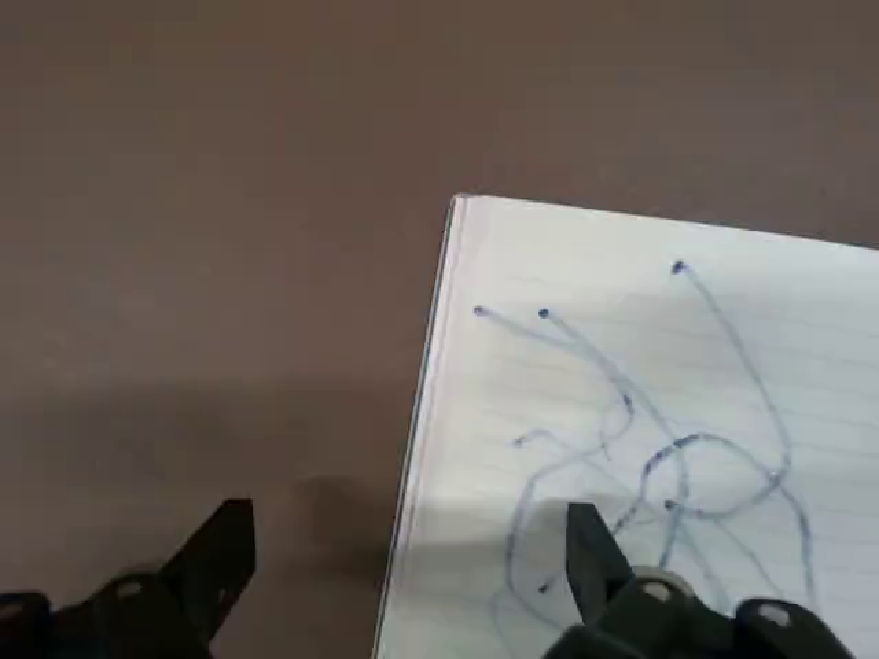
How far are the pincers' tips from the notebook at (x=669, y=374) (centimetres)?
8.3 cm away.

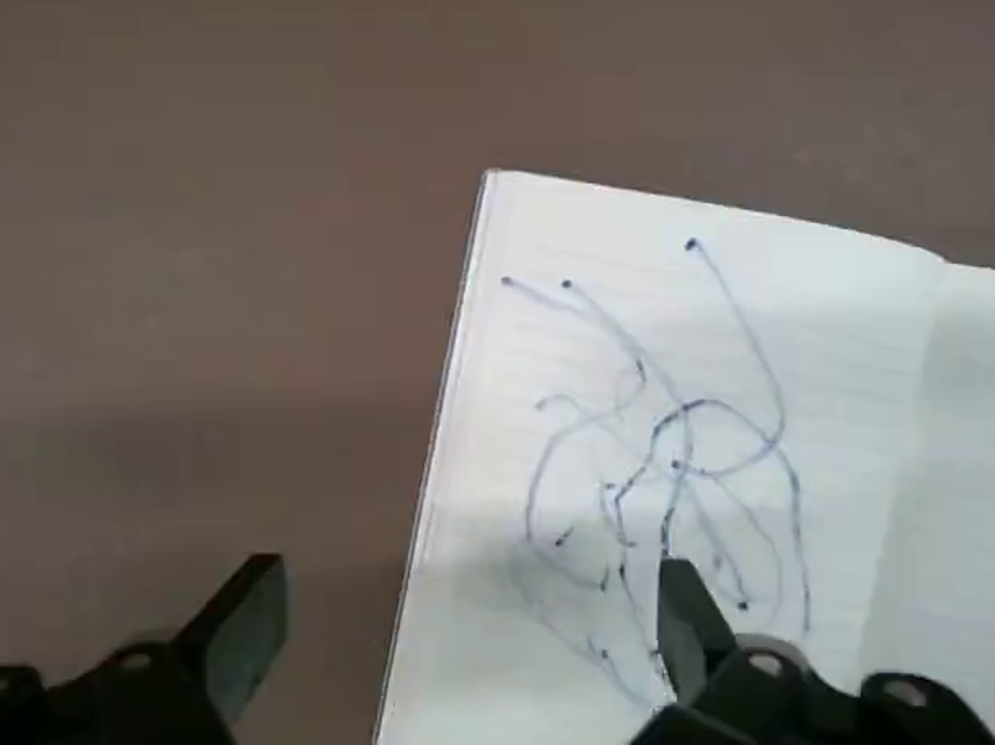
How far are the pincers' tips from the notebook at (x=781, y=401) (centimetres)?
10.6 cm away.

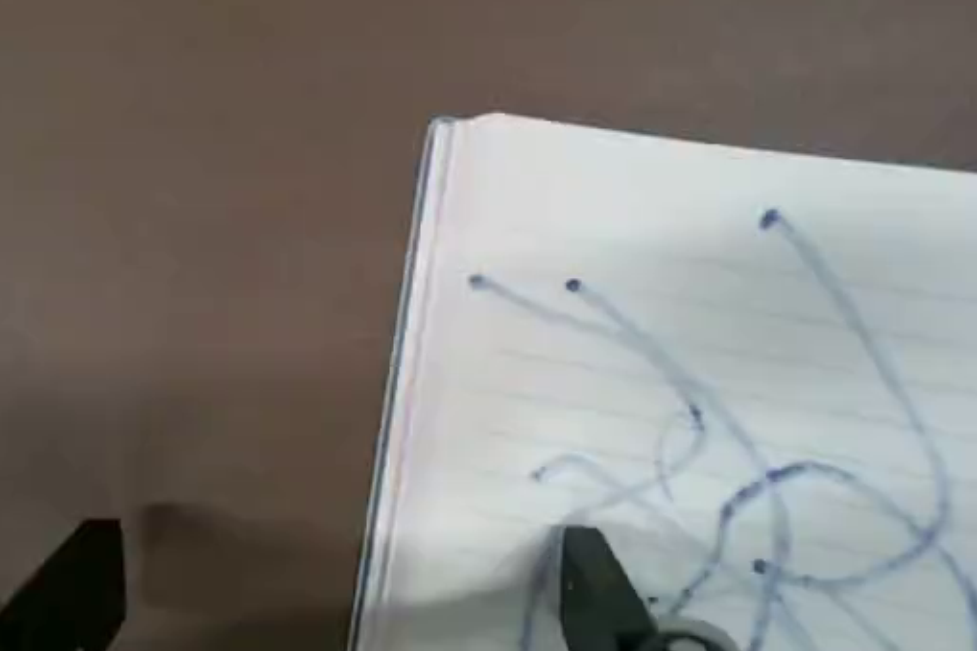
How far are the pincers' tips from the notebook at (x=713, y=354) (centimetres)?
8.2 cm away.

